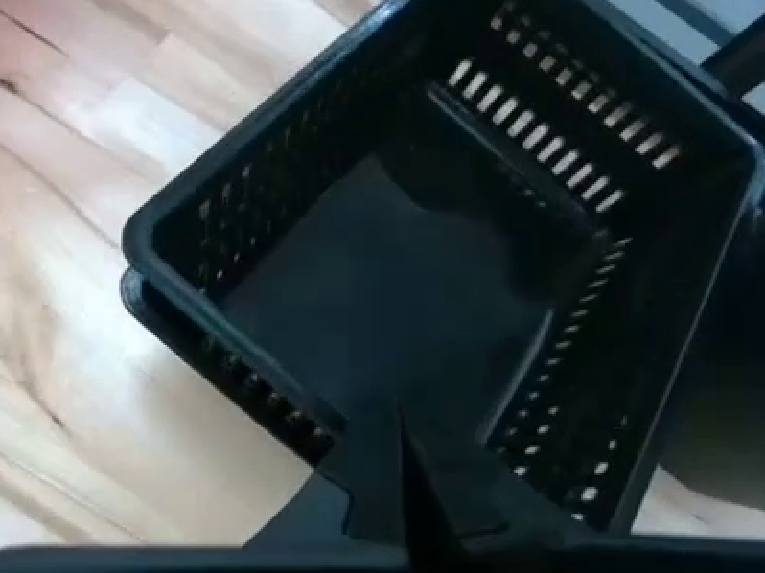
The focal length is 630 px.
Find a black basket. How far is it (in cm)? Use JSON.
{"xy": [440, 242], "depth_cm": 21.3}
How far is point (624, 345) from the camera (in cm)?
17.1
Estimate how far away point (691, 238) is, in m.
0.18
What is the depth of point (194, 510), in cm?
17.5
